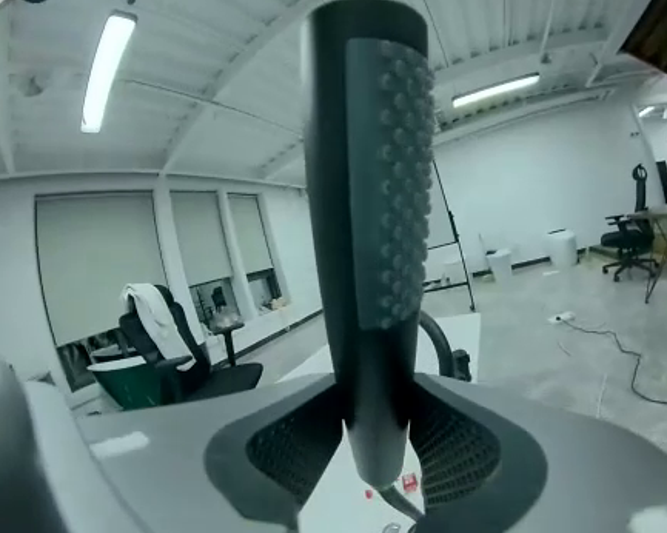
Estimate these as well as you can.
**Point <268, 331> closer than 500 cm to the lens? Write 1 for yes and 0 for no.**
1

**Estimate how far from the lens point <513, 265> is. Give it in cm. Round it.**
Around 325 cm

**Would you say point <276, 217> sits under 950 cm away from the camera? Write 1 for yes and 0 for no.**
1

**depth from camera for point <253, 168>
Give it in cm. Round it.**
Around 394 cm

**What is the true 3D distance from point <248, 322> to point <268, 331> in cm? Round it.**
Around 38 cm

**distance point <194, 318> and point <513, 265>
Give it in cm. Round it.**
Around 500 cm

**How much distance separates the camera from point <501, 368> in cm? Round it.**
Around 120 cm

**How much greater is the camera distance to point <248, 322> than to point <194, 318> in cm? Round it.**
Around 63 cm

